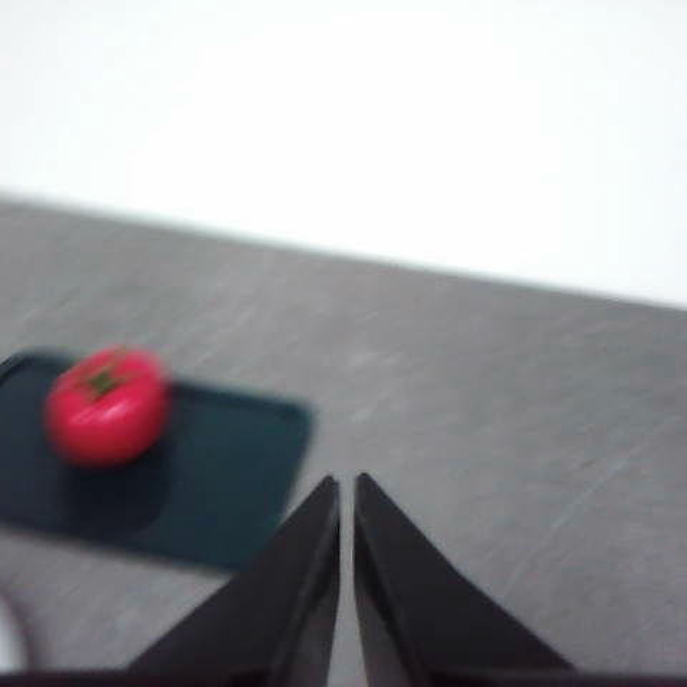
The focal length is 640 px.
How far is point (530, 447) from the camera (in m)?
0.53
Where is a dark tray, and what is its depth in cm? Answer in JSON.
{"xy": [203, 500], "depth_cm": 44.9}
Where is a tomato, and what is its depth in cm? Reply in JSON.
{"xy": [105, 414], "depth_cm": 43.1}
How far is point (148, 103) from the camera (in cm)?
72.8
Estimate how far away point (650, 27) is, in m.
0.60
